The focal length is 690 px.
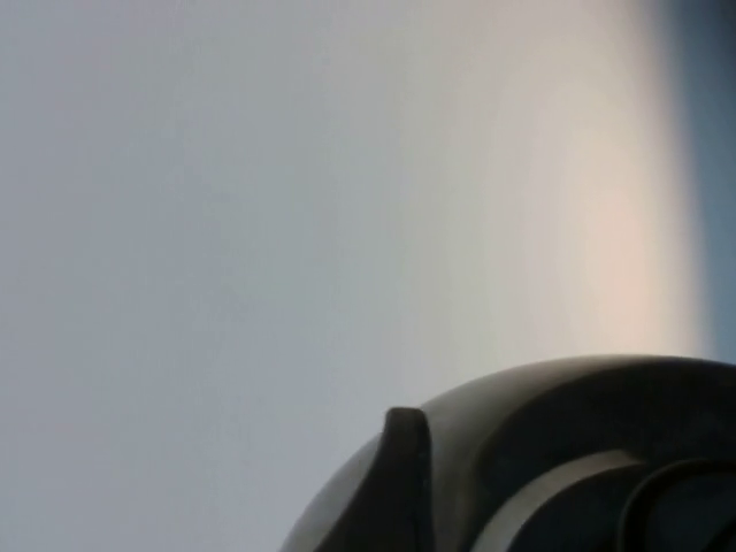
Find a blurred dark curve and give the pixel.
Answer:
(541, 431)

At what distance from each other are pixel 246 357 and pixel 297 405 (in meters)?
0.039

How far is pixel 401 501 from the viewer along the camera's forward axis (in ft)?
0.268

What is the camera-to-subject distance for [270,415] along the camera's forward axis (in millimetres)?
357

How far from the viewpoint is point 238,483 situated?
34.6 centimetres

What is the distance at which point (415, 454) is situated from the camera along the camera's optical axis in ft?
0.307

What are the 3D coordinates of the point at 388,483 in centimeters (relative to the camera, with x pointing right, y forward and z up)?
(0.3, 8.6, -2.4)

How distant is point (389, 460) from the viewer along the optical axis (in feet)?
0.300

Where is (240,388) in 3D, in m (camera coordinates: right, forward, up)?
(-0.061, 0.348, -0.052)

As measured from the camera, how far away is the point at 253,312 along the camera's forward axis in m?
0.354

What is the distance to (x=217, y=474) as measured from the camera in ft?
1.114

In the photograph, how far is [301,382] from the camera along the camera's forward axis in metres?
0.369
